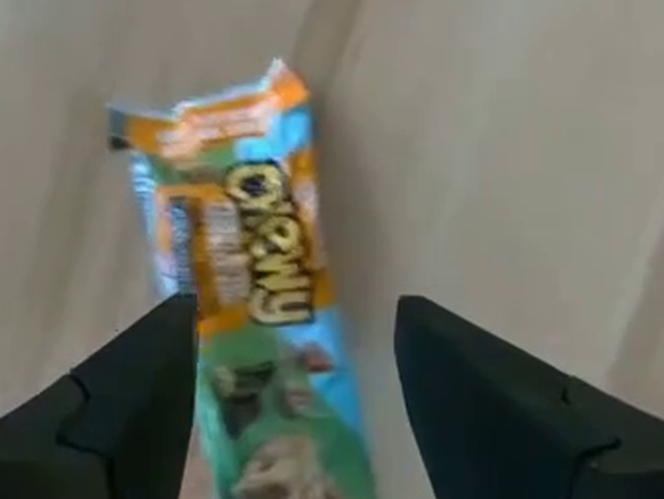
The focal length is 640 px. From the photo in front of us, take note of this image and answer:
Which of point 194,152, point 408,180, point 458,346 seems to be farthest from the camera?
point 408,180

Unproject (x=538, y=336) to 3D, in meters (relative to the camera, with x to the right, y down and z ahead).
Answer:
(0.046, 0.019, 0.151)

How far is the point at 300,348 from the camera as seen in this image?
0.122 m

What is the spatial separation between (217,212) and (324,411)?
43mm

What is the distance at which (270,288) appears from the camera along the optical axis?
119 millimetres

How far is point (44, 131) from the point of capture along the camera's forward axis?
12.0 cm

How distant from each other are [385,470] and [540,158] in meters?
0.077

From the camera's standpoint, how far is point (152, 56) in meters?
0.123

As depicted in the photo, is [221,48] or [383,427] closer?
[221,48]

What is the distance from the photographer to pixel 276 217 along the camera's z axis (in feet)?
0.389

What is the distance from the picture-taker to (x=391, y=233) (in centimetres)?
14.0

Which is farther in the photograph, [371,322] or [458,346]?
[371,322]

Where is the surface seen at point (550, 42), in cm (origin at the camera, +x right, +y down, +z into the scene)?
(4.6, -4.5, 14.2)

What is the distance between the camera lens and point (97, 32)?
11.9 centimetres

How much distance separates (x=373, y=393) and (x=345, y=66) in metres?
0.071

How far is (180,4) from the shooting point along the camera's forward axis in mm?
122

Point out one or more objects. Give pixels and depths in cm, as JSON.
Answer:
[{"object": "orange-and-teal granola bar", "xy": [245, 233], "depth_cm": 11.7}]

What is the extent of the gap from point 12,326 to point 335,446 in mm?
69
